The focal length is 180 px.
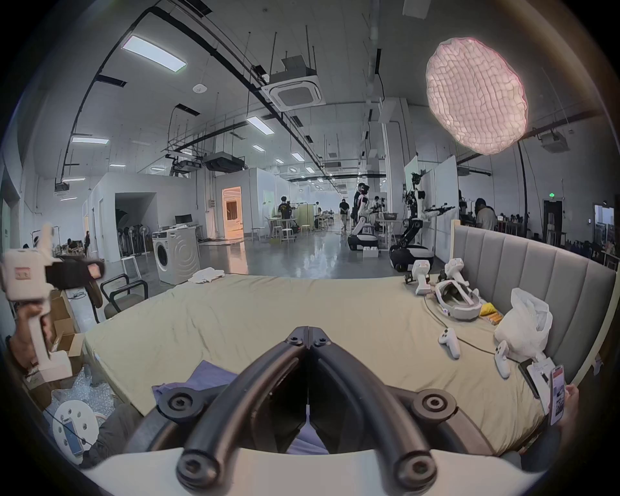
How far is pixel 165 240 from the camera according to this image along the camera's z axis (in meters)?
2.12

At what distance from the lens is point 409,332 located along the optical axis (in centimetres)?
57.7

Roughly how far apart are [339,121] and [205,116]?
210.35 inches

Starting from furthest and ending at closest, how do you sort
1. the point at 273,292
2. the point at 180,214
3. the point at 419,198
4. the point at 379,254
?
the point at 180,214, the point at 379,254, the point at 419,198, the point at 273,292

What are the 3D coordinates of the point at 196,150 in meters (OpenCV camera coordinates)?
(-4.611, -3.968, 5.850)

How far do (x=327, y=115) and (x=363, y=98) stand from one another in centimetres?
165.0

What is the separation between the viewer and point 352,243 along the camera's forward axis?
4153 mm

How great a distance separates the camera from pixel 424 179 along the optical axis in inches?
131.78

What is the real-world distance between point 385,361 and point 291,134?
617.0cm

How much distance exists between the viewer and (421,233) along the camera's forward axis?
386.0 centimetres

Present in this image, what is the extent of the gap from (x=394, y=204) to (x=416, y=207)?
10.949ft

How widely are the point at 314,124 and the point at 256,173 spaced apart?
3280 mm

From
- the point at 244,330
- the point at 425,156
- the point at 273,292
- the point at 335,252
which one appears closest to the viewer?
the point at 244,330

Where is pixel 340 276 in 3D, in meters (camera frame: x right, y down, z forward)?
(0.453, 0.424, 2.658)

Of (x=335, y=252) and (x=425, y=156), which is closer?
(x=335, y=252)

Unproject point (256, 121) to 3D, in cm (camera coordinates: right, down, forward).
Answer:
(-133.7, -315.0, 375.2)

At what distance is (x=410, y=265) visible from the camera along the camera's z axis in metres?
2.46

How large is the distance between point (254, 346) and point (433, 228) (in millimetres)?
3762

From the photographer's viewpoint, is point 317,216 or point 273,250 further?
point 317,216

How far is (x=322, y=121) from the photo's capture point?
252.86 inches

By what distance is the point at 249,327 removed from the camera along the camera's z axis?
2.235 ft

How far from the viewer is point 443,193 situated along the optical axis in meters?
2.48

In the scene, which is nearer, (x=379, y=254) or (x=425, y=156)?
(x=379, y=254)
